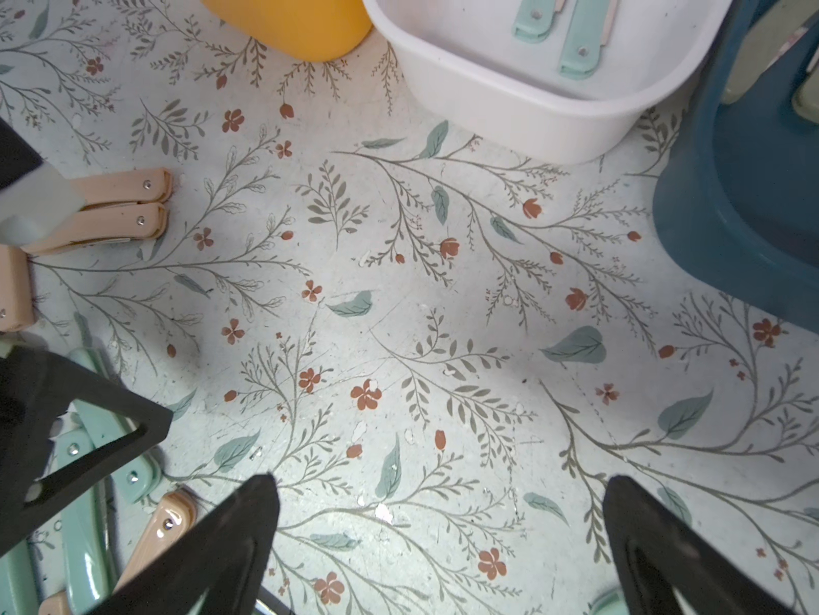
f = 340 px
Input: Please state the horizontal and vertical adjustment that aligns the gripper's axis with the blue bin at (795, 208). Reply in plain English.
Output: Shift 191 mm right and 47 mm up.
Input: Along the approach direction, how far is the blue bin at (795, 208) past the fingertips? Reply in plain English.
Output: I'd say 127 mm.
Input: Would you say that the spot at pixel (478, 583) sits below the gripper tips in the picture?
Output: Yes.
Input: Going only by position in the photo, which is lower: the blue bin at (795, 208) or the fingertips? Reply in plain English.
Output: The fingertips are lower in the photo.
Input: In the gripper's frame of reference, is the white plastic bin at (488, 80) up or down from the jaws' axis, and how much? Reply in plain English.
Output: You'd move 101 mm up.
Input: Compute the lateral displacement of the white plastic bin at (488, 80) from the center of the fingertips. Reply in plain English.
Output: About 19 mm right, I think.
